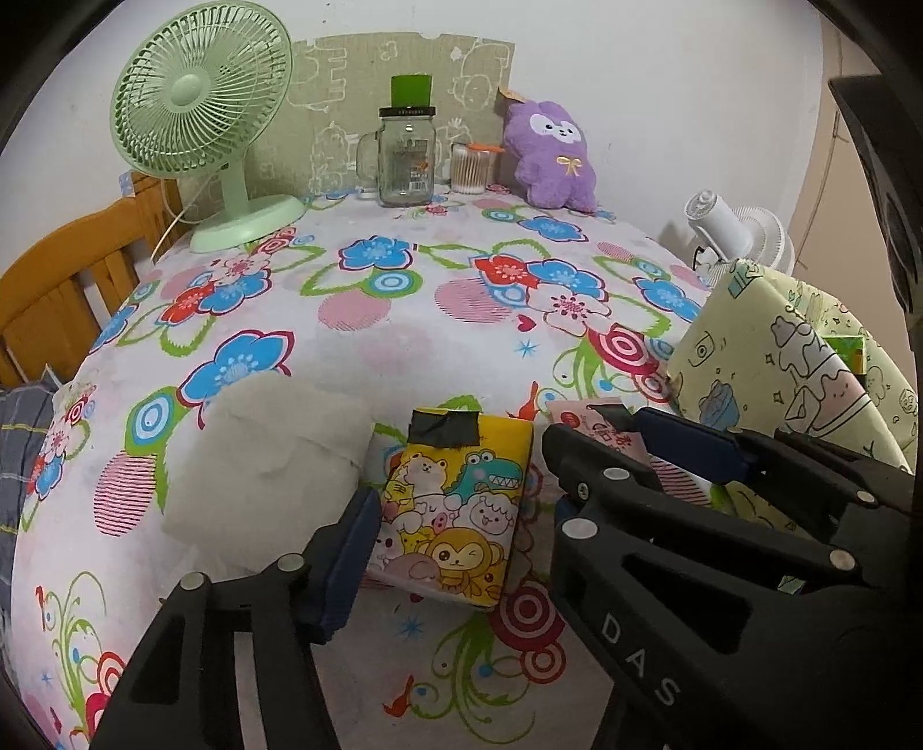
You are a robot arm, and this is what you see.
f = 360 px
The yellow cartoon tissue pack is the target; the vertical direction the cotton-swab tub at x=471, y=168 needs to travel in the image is down.
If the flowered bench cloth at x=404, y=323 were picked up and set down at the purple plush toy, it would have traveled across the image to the right.
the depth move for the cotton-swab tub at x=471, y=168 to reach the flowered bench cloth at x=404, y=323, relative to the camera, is closer
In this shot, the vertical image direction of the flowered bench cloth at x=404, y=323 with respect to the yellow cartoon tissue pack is up.
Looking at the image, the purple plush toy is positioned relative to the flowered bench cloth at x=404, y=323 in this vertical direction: up.
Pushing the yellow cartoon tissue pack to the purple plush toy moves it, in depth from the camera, farther
